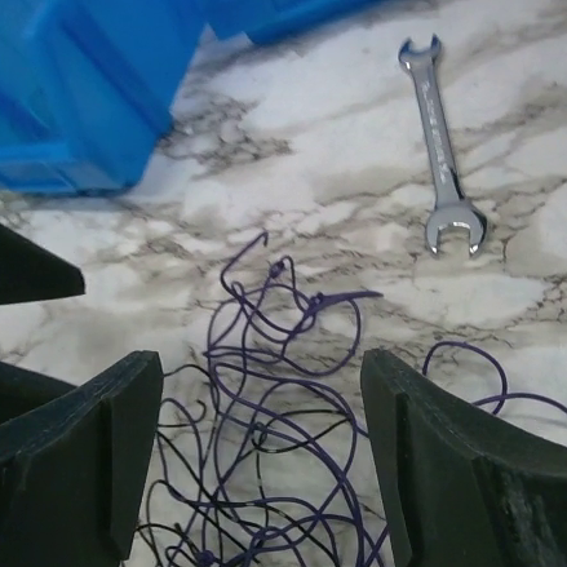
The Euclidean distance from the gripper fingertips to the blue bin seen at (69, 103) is 8.6 in.
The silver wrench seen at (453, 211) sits 5.7 in from the gripper's fingertips.
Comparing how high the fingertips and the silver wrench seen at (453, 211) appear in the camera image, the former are lower.
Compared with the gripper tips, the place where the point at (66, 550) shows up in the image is lower.
